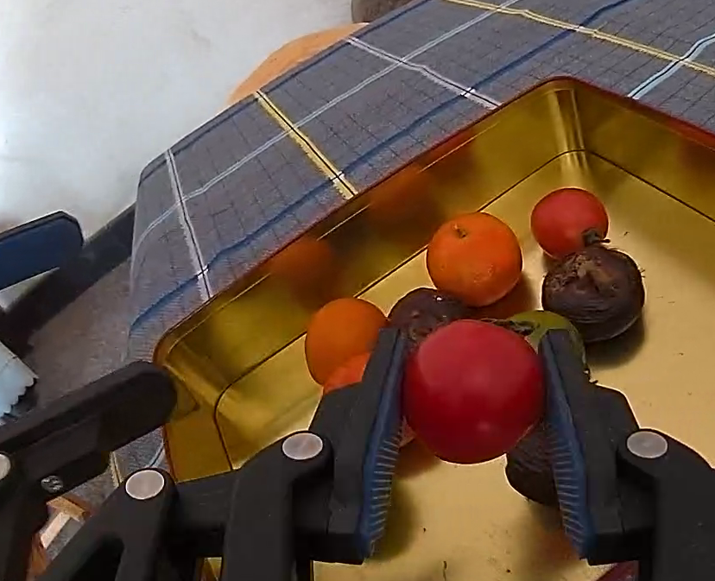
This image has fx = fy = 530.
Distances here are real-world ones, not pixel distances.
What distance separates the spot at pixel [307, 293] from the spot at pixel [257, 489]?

17.3 centimetres.

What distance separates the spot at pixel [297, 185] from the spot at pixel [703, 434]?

28.6 centimetres.

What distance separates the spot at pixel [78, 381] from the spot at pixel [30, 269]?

151.1 centimetres.

